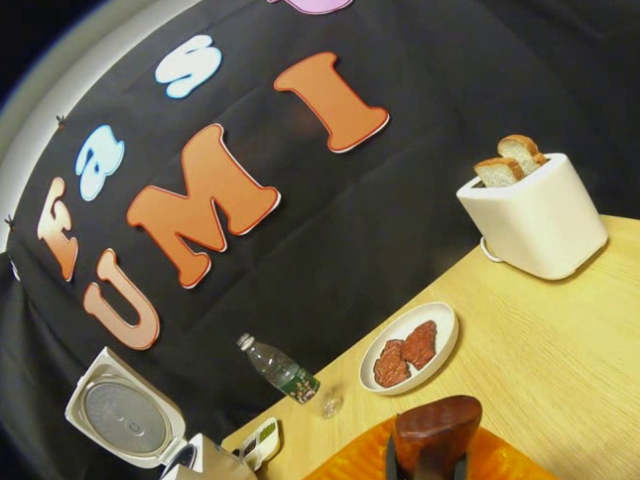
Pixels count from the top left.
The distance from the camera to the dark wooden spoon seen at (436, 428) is 8 centimeters.
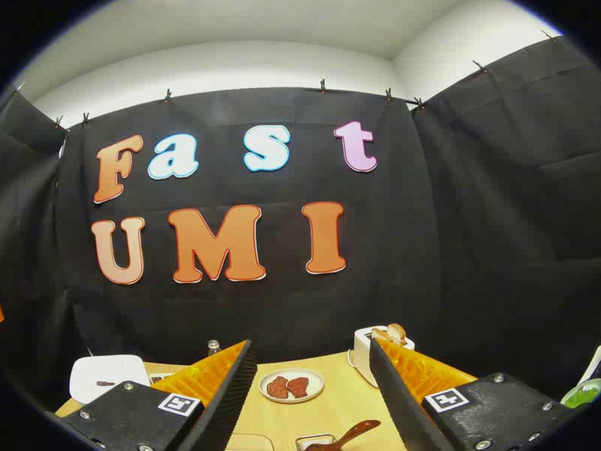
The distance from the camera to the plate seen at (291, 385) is 54 centimeters.
